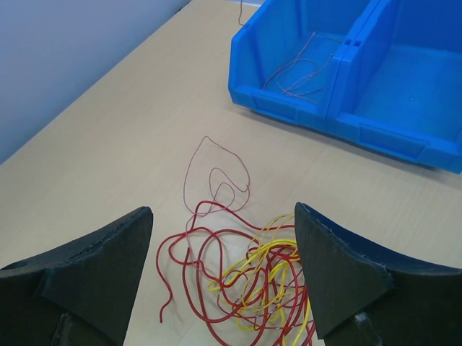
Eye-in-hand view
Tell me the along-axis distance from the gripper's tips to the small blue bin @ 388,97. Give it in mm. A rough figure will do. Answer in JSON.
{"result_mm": 261}
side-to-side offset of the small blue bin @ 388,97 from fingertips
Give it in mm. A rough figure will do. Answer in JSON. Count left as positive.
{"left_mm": -229}
